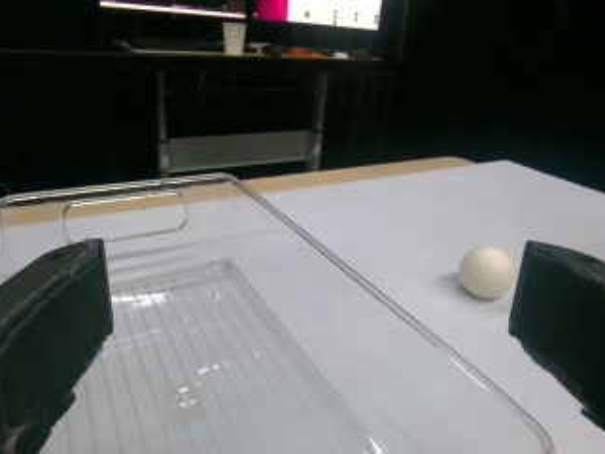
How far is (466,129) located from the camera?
119.7cm

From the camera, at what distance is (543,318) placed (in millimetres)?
72

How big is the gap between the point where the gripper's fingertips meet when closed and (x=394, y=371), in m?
0.11

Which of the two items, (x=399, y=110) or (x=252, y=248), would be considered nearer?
(x=252, y=248)

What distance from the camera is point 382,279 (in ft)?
1.14

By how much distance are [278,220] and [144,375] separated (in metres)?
0.12

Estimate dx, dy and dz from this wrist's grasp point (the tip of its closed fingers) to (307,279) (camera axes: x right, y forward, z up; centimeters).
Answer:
(0.0, 13.5, -2.5)

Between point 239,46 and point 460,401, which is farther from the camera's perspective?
point 239,46

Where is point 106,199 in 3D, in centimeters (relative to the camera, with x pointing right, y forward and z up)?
(-13.3, 26.8, 1.9)

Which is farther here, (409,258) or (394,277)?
(409,258)

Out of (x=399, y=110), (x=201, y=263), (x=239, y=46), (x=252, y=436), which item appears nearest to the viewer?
(x=252, y=436)

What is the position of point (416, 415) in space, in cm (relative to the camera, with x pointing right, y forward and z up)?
(5.0, 18.3, -8.3)

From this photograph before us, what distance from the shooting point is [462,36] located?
1200 millimetres

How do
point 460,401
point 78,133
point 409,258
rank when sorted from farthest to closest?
point 78,133, point 409,258, point 460,401

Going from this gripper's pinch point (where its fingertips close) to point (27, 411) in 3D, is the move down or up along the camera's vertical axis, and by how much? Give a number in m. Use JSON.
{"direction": "down", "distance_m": 0.021}

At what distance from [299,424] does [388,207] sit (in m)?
0.32

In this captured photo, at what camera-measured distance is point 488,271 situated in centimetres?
31.6

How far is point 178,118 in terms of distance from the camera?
1.71 meters

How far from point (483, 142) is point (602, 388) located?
117.9cm

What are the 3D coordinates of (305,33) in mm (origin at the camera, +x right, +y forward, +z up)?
(9, 1593, 755)

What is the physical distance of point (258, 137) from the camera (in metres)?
1.98

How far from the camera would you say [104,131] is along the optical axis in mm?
1306

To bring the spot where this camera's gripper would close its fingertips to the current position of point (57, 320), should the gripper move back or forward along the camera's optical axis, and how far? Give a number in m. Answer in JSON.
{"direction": "back", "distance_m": 0.049}

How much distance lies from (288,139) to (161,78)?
2.401 feet

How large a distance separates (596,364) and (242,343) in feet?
0.72

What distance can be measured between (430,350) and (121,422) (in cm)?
15.4

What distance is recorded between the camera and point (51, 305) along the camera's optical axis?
0.06 m
